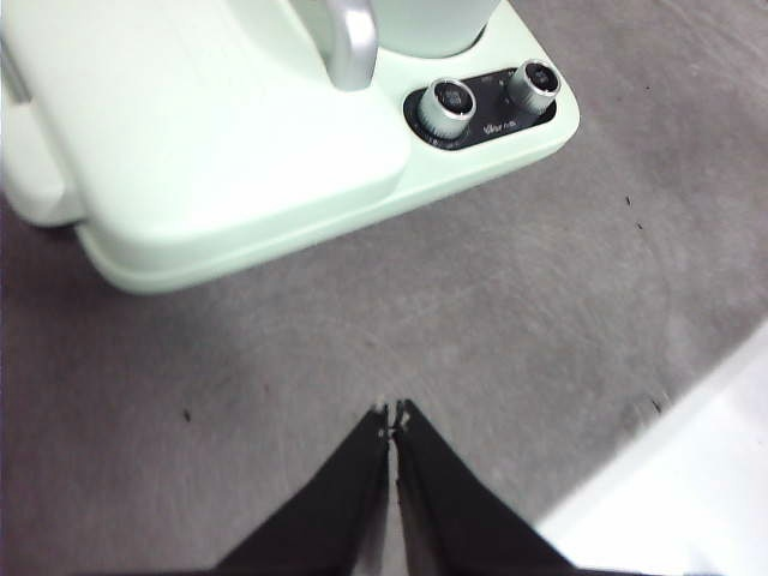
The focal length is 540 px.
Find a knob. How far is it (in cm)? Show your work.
Position in the image: (449, 105)
Edges: (432, 134), (460, 82)
Size in the image = sqrt((460 - 432)^2 + (134 - 82)^2) = 59 px
Real size: about 3.9 cm
Distance from the camera = focal length * real size / size in the image = 540 * 3.9 / 59 = 35.7 cm
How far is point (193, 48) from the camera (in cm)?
27.6
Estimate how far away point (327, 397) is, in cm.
31.5
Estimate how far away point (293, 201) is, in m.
0.266
